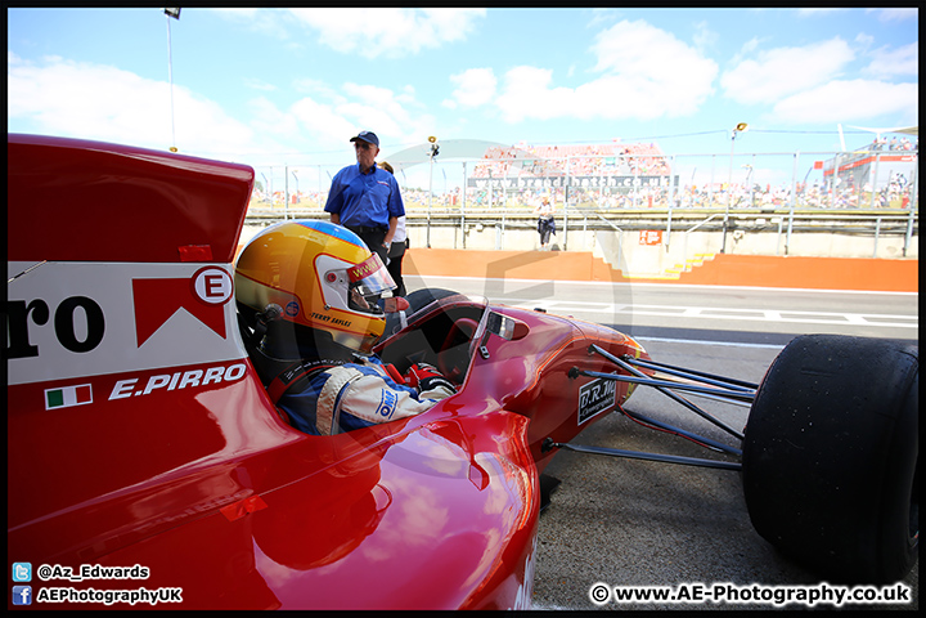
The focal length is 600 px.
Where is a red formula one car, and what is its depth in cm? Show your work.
Pixel: (377, 496)
Edges: (10, 380), (917, 496)
Apparent size = sqrt((917 - 10)**2 + (496 - 380)**2) = 914 px
Real size ~ 195.9 cm
Distance = focal length * real size / apparent size = 600 * 195.9 / 914 = 128.6 cm
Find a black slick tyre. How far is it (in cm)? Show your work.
Pixel: (837, 456)
Edges: (832, 335), (845, 582)
Apparent size = sqrt((845 - 832)**2 + (582 - 335)**2) = 247 px
Real size ~ 64.3 cm
Distance = focal length * real size / apparent size = 600 * 64.3 / 247 = 156.2 cm
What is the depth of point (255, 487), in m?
1.320
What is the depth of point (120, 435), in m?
1.244
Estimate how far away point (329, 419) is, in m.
1.586
